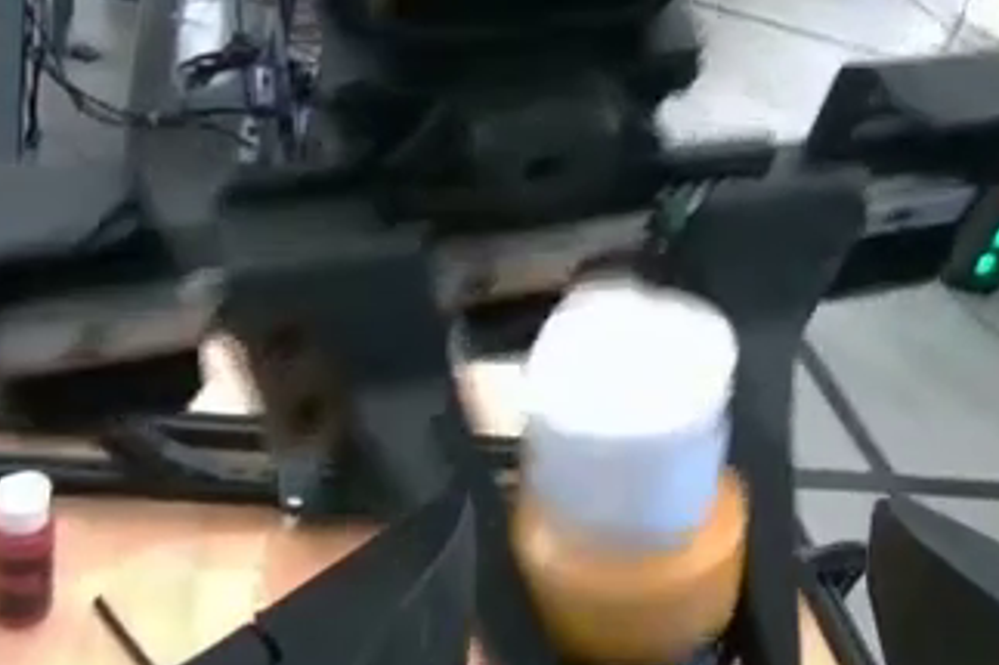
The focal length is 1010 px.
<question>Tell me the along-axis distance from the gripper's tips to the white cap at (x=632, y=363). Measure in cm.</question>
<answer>Close to 2.3 cm.</answer>
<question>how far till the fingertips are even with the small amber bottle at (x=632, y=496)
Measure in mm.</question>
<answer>That'd be 12 mm.</answer>
